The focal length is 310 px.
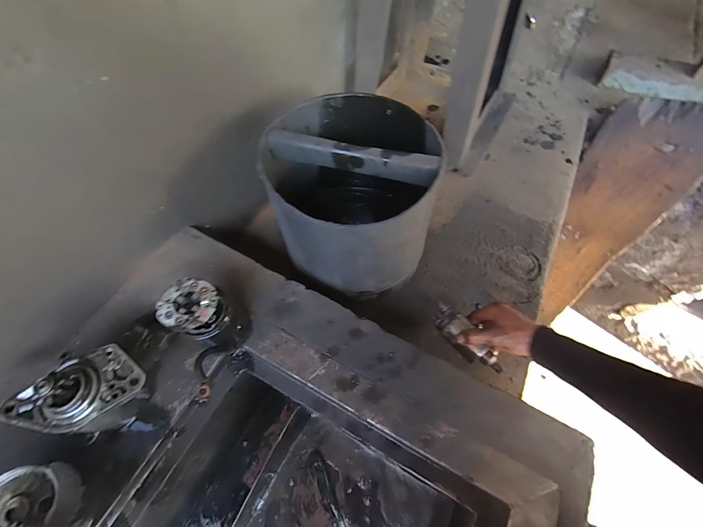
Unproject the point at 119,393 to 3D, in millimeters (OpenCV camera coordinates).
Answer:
(-292, 163, 386)

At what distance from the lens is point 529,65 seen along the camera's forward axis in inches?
43.11

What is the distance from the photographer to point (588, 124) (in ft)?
3.165

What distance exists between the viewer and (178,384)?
0.468 meters

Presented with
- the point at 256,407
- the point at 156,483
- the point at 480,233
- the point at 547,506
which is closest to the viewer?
the point at 547,506

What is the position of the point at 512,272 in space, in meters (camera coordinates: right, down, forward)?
(0.359, 0.020, 0.685)

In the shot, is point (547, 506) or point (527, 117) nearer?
point (547, 506)

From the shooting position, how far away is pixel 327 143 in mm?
492

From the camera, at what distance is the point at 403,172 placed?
1.558 feet

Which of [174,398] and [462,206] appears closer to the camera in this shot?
[174,398]

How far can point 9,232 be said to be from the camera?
0.399 m

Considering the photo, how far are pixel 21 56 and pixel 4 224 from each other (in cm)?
20.3

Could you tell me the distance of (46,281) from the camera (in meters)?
0.458

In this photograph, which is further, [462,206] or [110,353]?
[462,206]

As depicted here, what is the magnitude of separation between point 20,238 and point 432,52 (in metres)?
1.283

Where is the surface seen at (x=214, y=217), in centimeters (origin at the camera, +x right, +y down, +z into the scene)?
(-29.1, -9.8, 65.0)

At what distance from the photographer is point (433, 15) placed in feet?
3.117

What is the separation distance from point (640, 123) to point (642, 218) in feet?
0.940

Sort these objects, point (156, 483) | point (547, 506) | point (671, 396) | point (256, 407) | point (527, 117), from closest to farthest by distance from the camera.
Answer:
point (671, 396), point (547, 506), point (156, 483), point (256, 407), point (527, 117)

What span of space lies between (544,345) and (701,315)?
1527 millimetres

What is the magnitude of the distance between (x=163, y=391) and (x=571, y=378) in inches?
22.88

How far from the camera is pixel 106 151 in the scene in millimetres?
446

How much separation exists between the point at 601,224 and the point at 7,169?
1433 mm
